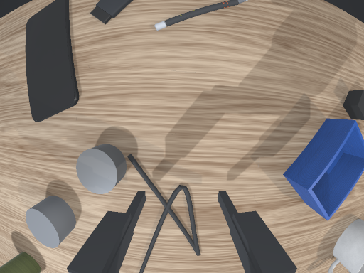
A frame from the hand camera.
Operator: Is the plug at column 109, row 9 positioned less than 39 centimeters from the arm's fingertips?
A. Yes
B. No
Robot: A
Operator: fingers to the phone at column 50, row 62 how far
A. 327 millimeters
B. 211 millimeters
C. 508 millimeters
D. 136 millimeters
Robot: B
